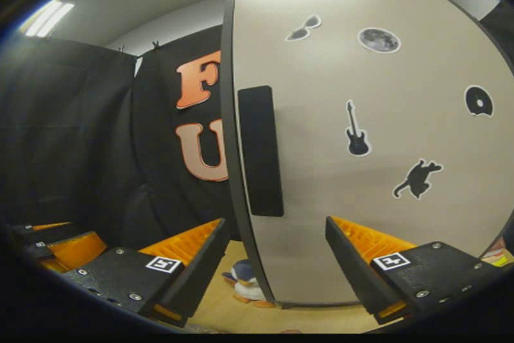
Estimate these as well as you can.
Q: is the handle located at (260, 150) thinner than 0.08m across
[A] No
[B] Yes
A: B
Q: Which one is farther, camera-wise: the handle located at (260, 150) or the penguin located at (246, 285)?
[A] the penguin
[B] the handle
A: A
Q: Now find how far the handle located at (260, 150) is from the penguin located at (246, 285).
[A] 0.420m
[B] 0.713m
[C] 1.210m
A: A
